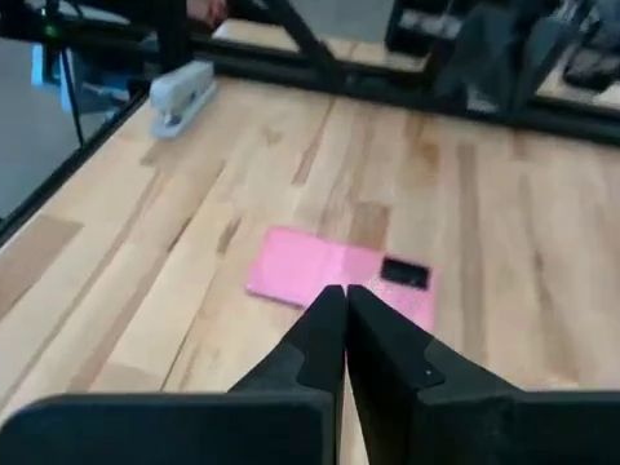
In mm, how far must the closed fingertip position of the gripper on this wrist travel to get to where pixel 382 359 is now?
38

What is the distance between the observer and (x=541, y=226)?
1.343 feet

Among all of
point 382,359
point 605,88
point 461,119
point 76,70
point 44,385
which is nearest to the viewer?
point 382,359

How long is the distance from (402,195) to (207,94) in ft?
0.91

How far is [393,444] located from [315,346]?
2.0cm

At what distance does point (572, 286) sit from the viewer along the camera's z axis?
36.1cm

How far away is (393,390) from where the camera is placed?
0.07 meters

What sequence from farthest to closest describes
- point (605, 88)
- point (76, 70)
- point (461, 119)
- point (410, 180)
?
point (76, 70) > point (461, 119) > point (410, 180) > point (605, 88)

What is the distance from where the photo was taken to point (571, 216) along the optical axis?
1.386ft

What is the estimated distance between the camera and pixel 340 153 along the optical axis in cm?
47.0

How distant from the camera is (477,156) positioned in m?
0.48

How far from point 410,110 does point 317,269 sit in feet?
0.95

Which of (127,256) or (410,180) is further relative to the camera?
(410,180)

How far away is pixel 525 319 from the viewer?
1.096 ft

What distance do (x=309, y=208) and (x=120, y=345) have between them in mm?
202

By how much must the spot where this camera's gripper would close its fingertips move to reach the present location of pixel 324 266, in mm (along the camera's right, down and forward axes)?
(3, 10, 246)

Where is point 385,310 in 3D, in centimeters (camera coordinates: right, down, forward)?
(1.6, 1.6, 8.8)

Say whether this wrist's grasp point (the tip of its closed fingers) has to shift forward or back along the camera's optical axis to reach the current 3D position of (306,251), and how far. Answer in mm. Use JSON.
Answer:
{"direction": "forward", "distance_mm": 256}

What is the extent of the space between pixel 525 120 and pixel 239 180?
14.12 inches

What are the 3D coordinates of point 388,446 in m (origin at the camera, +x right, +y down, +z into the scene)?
(0.013, 0.036, 0.070)

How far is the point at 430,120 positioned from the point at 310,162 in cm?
17.8

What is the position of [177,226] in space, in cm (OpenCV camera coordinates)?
(-12.0, -0.5, 38.0)

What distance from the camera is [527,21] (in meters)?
0.30

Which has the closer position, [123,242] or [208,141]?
[123,242]

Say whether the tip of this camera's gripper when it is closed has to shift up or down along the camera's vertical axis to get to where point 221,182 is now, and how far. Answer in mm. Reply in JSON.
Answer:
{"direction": "up", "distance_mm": 69}

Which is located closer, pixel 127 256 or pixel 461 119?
pixel 127 256

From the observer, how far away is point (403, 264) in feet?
1.19
